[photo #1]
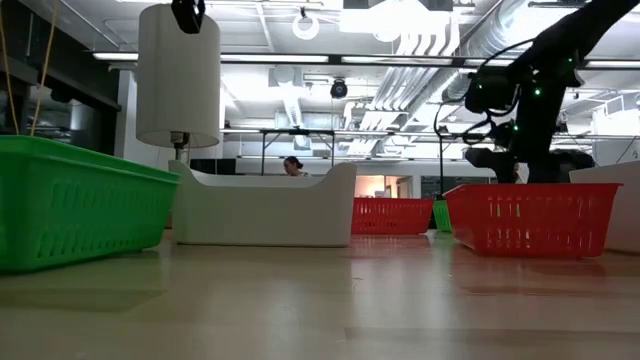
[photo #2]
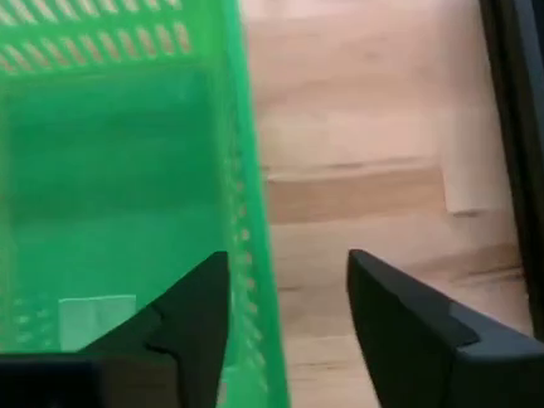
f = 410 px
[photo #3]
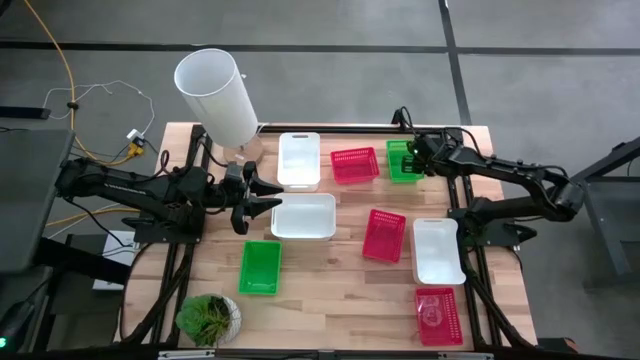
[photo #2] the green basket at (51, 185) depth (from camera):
15.9 centimeters
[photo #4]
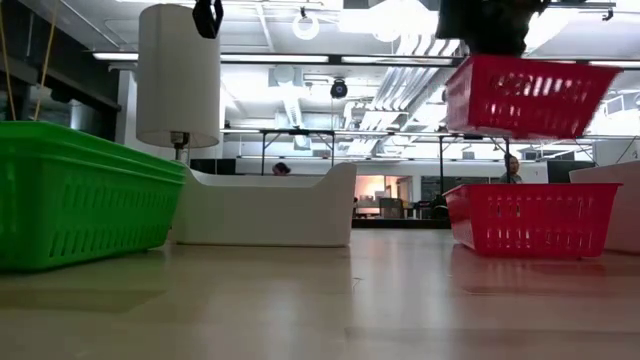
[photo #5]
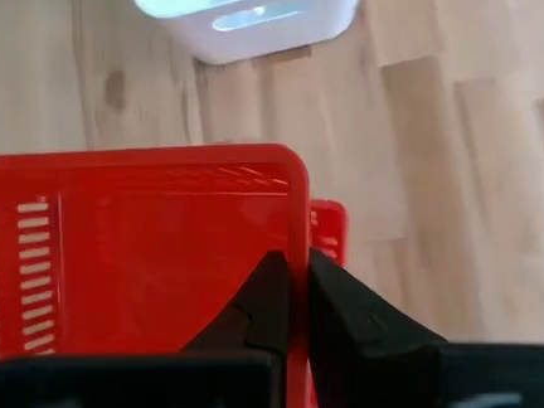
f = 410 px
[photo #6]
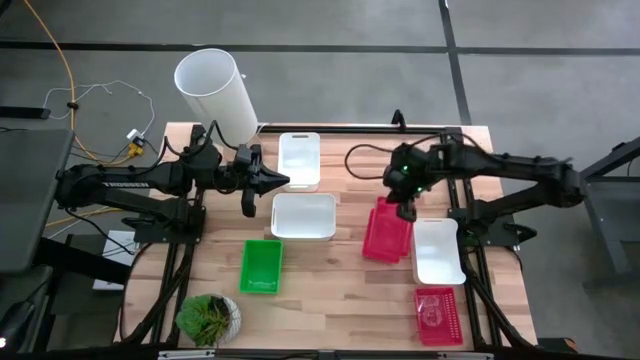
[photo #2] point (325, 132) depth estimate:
17.5 centimeters
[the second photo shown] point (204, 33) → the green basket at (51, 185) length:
8.5 centimeters
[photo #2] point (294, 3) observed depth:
18.2 centimeters
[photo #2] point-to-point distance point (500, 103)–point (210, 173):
12.4 centimeters
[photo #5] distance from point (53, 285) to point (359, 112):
21.5 centimeters
